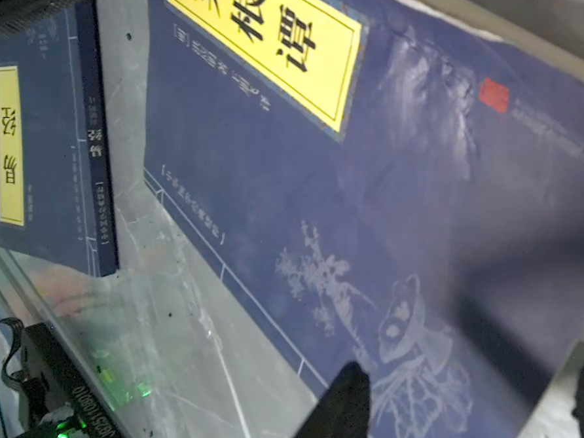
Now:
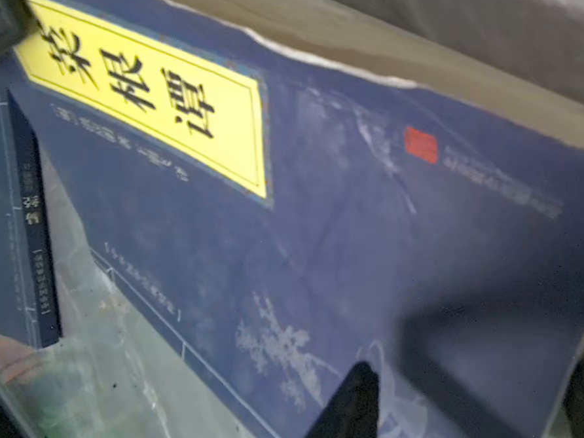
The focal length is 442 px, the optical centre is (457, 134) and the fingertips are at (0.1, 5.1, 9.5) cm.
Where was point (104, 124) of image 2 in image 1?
[211, 49]
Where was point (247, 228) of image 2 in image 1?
[311, 160]
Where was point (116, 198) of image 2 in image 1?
[193, 122]
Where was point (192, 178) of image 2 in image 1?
[273, 108]
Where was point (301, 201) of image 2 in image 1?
[372, 139]
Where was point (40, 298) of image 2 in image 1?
[100, 229]
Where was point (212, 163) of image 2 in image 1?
[297, 95]
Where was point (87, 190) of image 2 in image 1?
[167, 111]
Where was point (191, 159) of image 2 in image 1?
[279, 90]
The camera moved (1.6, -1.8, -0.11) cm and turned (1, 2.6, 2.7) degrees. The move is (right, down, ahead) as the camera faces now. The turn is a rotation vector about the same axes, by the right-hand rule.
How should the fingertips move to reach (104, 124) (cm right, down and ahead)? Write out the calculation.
Match in image 1: (211, 49)
Lens distortion: small, but non-square pixels can throw off triangulation
Depth ≈ 14.4 cm
Right of the camera = (x − centre x) × depth ÷ focal length = (104 − 457) × 14.4 ÷ 442 = -11.5 cm
Down from the camera = (y − centre y) × depth ÷ focal length = (124 − 134) × 14.4 ÷ 442 = -0.3 cm
From the fingertips = (right, down, depth) − fingertips = (-11.5, -0.3, 14.4) − (0.1, 5.1, 9.5) = (-11.6, -5.4, 4.9) cm
Between the fingers? no
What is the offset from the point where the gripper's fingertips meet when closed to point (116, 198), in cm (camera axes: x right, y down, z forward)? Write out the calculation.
Match in image 1: (193, 122)
Lens distortion: small, but non-square pixels can throw off triangulation
Depth ≈ 16.1 cm
Right of the camera ≈ -12.5 cm
Down from the camera ≈ 2.2 cm
From the fingertips = (right, down, depth) − fingertips = (-12.5, 2.2, 16.1) − (0.1, 5.1, 9.5) = (-12.6, -2.9, 6.6) cm
Between the fingers? no
